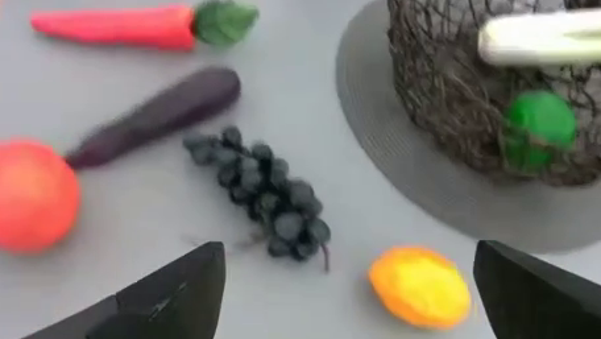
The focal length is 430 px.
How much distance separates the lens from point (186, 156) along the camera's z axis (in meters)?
0.367

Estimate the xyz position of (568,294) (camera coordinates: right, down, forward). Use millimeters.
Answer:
(46, 22, 72)

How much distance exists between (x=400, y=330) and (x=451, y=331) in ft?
0.147

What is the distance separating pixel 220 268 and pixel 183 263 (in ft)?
0.044

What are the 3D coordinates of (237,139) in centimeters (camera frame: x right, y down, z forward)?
(-5.2, -2.5, 35.6)

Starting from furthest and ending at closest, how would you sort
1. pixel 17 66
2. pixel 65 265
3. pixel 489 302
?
pixel 17 66 → pixel 65 265 → pixel 489 302

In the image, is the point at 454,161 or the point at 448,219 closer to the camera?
the point at 448,219

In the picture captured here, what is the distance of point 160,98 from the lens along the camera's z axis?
1.168 ft

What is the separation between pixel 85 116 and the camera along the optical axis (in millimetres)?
367

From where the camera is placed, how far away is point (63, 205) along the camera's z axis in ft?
0.918

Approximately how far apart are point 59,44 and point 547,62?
49.3 cm

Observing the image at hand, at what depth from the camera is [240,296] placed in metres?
0.317

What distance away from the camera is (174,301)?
0.248ft

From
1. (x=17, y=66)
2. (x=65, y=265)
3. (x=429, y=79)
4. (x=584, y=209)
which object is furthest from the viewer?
(x=584, y=209)

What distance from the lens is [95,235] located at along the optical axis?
0.318 m

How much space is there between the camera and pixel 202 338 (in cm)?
8.9

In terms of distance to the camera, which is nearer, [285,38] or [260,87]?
[260,87]

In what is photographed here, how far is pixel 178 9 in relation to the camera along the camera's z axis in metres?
0.404

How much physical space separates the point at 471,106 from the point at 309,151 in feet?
0.479

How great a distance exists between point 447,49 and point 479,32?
0.203 ft

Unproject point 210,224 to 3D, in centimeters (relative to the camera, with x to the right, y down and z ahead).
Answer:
(-7.2, 4.4, 34.0)

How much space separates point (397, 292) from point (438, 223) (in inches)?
4.39

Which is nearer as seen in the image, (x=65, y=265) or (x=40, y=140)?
(x=65, y=265)
